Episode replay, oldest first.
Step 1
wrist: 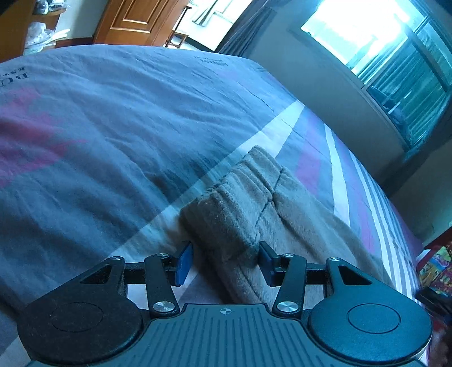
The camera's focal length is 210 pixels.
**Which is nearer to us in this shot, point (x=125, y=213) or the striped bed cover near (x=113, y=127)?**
point (x=125, y=213)

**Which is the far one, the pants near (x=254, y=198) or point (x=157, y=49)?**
point (x=157, y=49)

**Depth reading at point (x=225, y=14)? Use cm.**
223.5

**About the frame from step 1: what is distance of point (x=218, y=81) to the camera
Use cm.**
43.6

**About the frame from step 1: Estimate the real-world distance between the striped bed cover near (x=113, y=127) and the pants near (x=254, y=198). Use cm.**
15.4

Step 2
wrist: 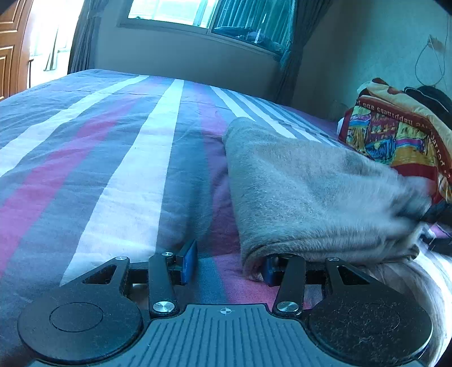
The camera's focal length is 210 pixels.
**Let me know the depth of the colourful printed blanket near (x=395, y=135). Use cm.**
64.1

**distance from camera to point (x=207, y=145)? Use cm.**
30.9

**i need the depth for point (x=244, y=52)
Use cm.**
160.2

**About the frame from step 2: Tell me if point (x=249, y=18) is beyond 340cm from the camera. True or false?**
false

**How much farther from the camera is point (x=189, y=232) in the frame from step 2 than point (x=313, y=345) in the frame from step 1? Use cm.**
11.7

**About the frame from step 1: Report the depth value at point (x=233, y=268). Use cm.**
14.6

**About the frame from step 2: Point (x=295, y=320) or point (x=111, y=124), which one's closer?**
point (x=295, y=320)

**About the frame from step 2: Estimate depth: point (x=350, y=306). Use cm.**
5.5

